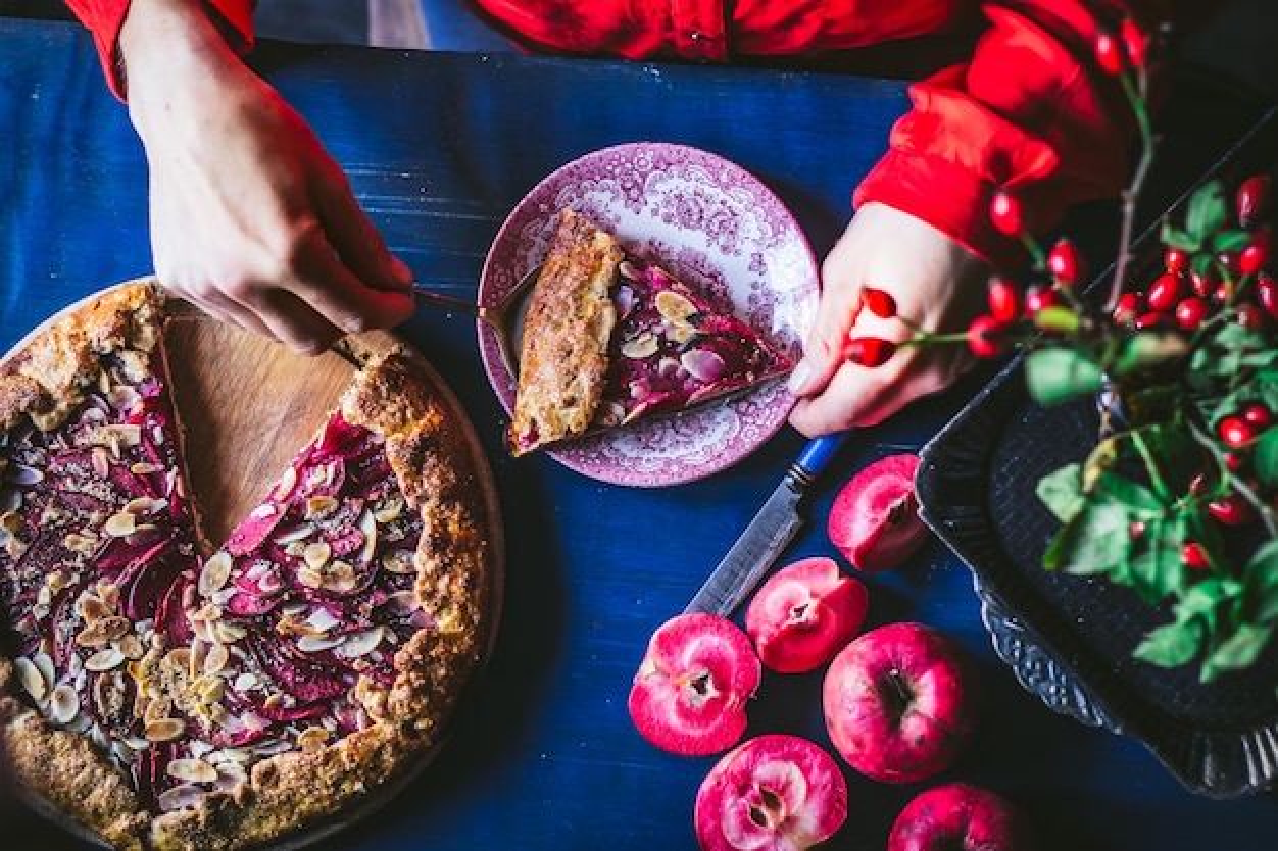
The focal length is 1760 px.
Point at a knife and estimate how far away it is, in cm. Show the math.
Position in the image: (764, 533)
Edge pixels: (709, 611), (844, 431)
Span in the image = sqrt((844 - 709)**2 + (611 - 431)**2) = 225 px
True span ~ 11.6 cm
Depth = focal length * true span / span in the image = 1760 * 11.6 / 225 = 90.7 cm
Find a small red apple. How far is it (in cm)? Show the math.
Position in the image: (901, 703)
Edge pixels: (880, 780), (921, 625)
Span in the image = sqrt((921 - 880)**2 + (780 - 625)**2) = 160 px
True span ~ 8.0 cm
Depth = focal length * true span / span in the image = 1760 * 8.0 / 160 = 88.0 cm
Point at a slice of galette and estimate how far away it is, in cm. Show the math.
Position in the image: (621, 343)
Edge pixels: (521, 343), (789, 358)
Span in the image = sqrt((789 - 521)**2 + (358 - 343)**2) = 268 px
True span ~ 13.6 cm
Depth = focal length * true span / span in the image = 1760 * 13.6 / 268 = 89.3 cm
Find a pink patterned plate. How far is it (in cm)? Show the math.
Position in the image: (707, 258)
Edge pixels: (642, 143), (707, 474)
Span in the image = sqrt((707 - 642)**2 + (474 - 143)**2) = 337 px
True span ~ 17.4 cm
Depth = focal length * true span / span in the image = 1760 * 17.4 / 337 = 90.9 cm
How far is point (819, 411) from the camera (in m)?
0.871
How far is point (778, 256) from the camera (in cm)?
90.4
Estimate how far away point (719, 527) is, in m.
0.917
